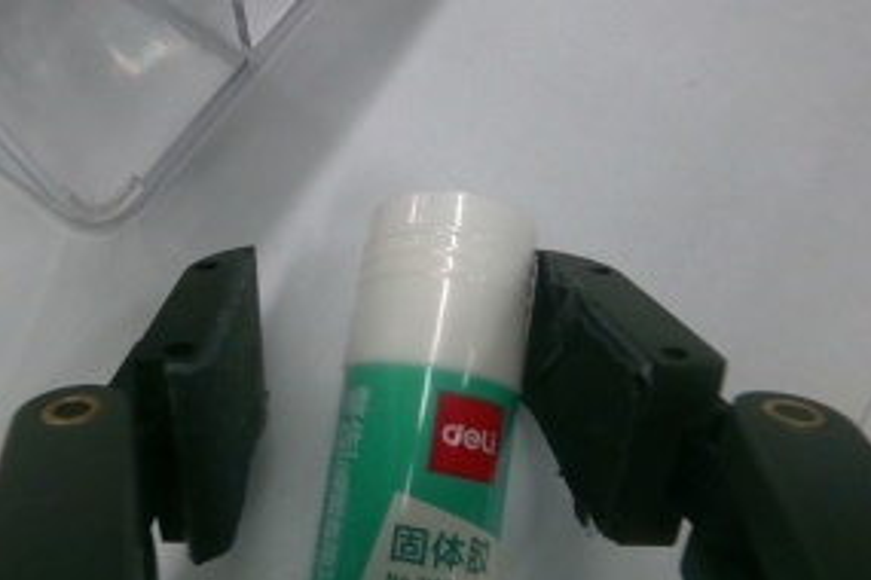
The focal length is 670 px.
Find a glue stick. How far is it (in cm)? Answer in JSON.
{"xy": [407, 547], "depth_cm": 8.1}
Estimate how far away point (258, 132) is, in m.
0.121
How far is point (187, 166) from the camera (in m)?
0.119
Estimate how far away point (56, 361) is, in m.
0.112
